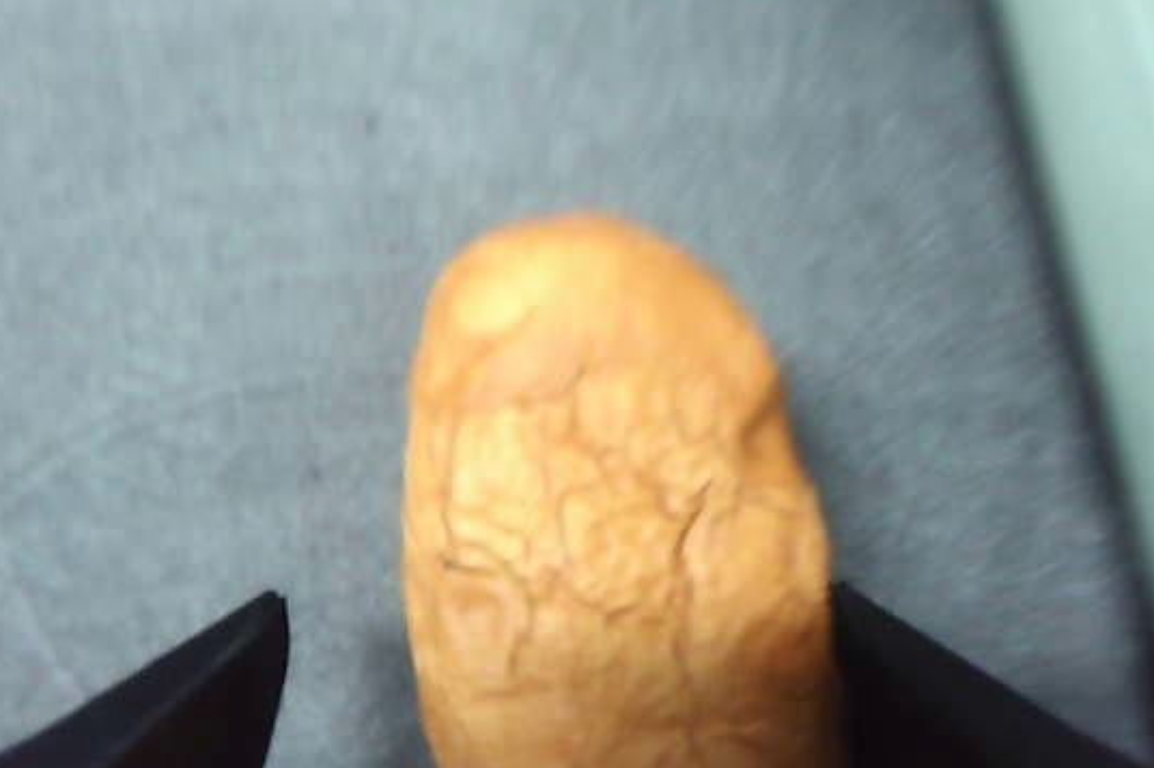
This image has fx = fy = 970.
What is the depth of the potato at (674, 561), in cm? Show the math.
Actual size: about 4.8 cm
Edge pixels: (403, 580), (829, 551)
Size in pixels = sqrt((829 - 403)^2 + (580 - 551)^2) = 427 px
Depth = focal length * actual size / size in pixels = 970 * 4.8 / 427 = 10.9 cm
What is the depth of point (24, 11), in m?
0.166
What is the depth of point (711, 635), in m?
0.102
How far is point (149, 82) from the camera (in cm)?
16.5
